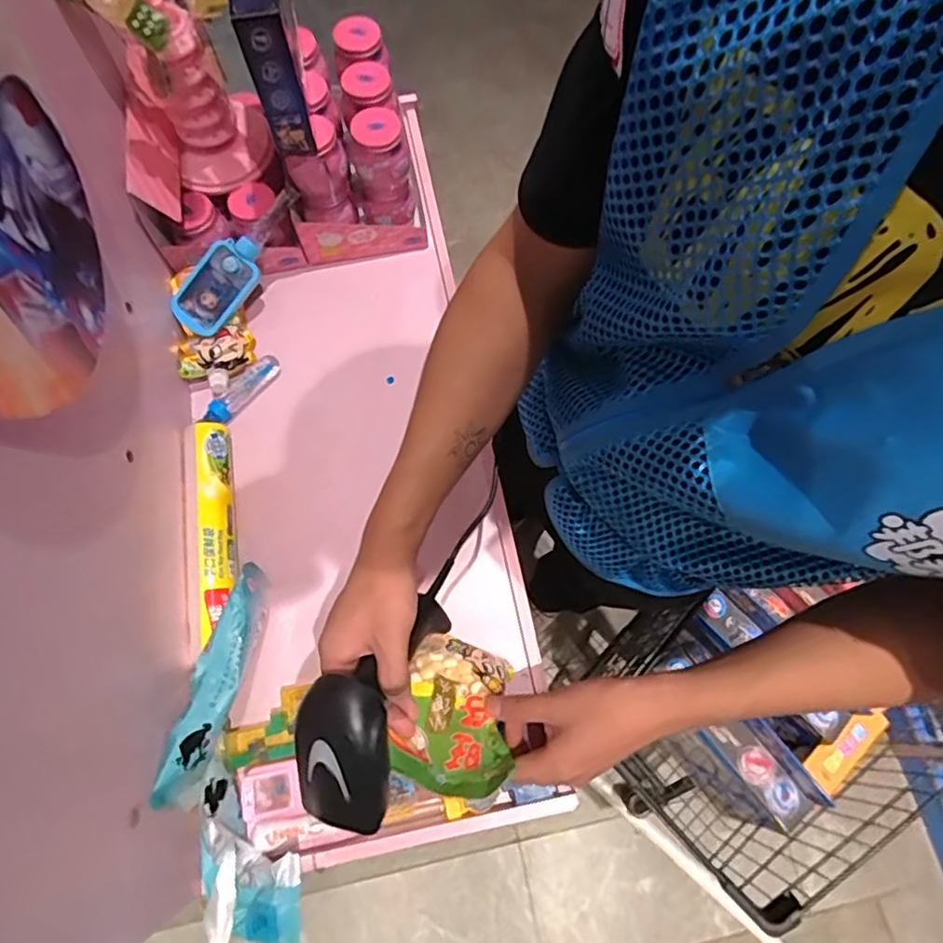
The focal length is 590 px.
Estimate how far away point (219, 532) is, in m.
0.594
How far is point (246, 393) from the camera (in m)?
0.669
